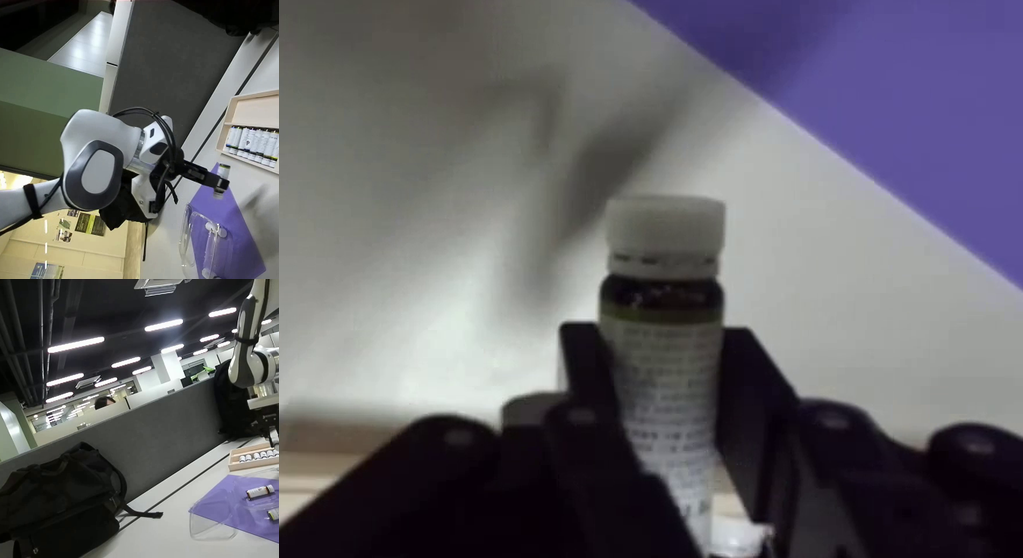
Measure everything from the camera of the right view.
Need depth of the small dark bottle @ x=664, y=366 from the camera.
15.9 centimeters
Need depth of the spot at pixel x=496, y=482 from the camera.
11.6 centimeters
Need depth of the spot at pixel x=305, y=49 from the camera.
22.4 centimeters
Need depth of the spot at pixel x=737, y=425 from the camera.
15.4 centimeters
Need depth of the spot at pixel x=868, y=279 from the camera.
28.7 centimeters
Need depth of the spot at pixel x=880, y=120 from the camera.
27.5 centimeters
